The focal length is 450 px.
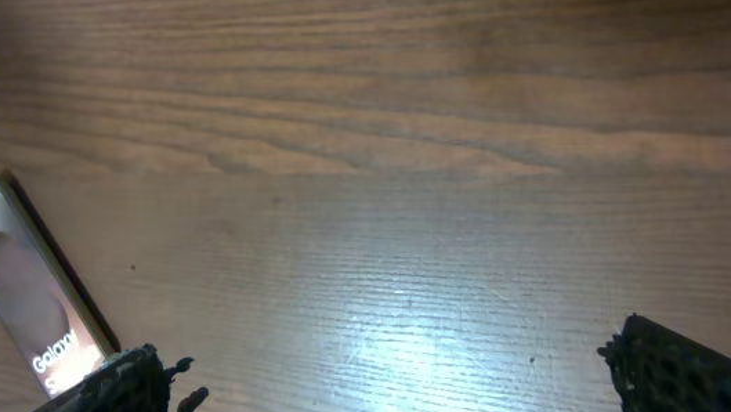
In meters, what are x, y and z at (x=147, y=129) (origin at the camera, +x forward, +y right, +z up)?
(0.299, -0.144, 0.051)

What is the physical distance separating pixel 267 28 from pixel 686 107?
22.5 cm

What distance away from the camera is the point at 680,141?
0.208m

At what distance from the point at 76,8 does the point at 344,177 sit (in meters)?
0.223

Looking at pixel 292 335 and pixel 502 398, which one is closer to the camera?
pixel 502 398

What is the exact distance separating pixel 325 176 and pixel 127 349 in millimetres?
200

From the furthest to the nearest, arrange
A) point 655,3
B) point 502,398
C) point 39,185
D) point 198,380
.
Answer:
point 39,185
point 198,380
point 502,398
point 655,3

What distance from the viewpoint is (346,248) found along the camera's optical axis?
0.265 meters

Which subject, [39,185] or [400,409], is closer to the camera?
[400,409]

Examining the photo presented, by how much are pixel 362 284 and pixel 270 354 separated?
81 millimetres

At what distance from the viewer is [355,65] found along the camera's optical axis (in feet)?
0.828

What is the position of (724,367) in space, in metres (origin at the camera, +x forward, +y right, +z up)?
(0.069, 0.057, -0.025)

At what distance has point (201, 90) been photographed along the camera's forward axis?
0.931ft

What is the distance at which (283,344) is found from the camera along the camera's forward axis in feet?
0.934

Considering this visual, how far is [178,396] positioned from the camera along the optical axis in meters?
0.315

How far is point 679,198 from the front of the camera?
0.692 ft

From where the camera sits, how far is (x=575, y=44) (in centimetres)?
21.8

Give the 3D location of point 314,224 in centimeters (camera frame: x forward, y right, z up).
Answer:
(27.0, -3.0, -1.1)

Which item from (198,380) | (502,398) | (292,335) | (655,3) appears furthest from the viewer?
(198,380)

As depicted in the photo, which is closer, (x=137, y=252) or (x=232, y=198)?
(x=232, y=198)

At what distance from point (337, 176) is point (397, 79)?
6.4 centimetres

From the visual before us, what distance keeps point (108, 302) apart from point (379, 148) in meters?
0.230

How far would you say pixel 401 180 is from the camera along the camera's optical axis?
25.1cm
